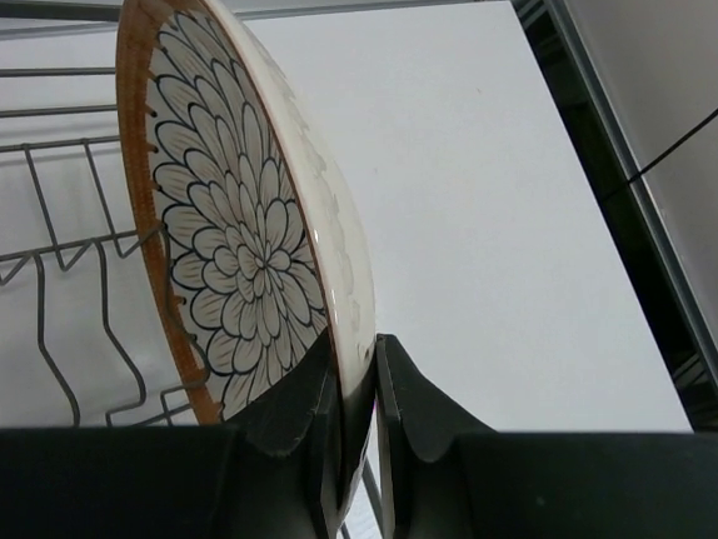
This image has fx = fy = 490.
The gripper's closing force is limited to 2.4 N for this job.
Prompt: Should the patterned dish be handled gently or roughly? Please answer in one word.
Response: Gently

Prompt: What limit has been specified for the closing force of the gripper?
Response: The closing force of the gripper is limited to 2.4 N.

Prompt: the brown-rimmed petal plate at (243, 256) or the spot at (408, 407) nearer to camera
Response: spot at (408, 407)

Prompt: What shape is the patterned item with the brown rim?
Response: It is round and slightly curved, like a shallow dish.

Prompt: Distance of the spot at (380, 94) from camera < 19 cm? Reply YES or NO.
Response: NO

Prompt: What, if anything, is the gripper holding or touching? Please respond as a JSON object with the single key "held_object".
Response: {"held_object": "plate"}

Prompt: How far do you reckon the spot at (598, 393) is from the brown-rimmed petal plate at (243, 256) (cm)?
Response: 40.7

